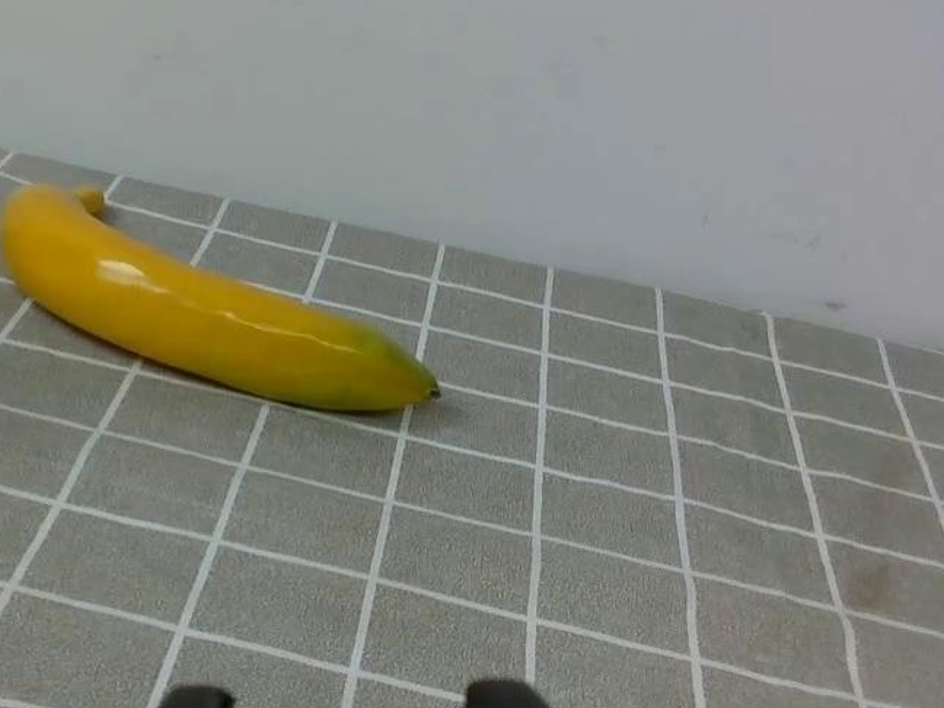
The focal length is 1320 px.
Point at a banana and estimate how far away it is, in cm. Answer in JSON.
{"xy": [226, 331], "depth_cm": 46.0}
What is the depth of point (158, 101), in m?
0.59
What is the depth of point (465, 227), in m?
0.60
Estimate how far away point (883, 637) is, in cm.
41.1
